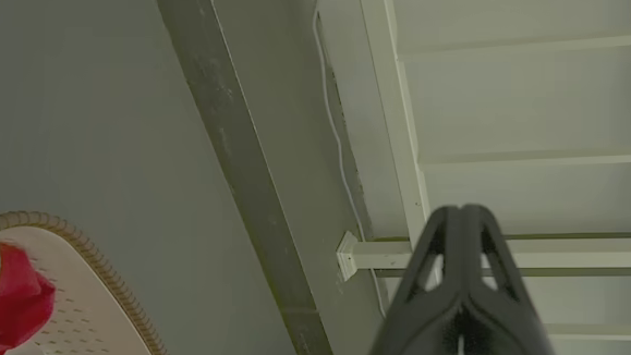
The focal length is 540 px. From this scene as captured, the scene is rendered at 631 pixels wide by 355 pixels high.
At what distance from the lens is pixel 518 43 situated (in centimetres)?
75.2

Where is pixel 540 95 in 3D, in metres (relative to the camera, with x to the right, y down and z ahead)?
(0.432, -0.164, 0.976)

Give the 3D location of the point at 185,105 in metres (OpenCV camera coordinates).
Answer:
(-0.172, -0.100, 0.788)

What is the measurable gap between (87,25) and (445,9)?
0.610m

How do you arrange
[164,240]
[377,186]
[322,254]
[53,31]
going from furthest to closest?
[377,186]
[322,254]
[164,240]
[53,31]

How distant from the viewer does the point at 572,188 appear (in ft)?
3.323

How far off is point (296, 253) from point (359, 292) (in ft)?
0.976

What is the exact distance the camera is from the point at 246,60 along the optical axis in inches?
31.15

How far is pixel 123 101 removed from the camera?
687mm

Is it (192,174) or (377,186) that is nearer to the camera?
(192,174)

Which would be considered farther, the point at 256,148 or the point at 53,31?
the point at 256,148

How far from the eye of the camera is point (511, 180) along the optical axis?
1058 millimetres

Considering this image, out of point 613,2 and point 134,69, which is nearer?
point 134,69

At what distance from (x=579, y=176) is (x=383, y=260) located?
1.414 feet

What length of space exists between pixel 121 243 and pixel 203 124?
221 millimetres

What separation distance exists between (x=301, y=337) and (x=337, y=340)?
0.228 feet

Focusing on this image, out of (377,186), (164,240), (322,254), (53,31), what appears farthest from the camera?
(377,186)

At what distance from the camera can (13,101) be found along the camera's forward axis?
1.853 feet

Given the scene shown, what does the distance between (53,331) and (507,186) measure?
842 mm

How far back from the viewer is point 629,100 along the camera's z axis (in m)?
0.918

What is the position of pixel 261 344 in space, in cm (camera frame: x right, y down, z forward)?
(-8.8, 27.9, 92.1)

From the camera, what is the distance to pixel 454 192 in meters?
1.088

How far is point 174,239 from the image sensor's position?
75.3 cm
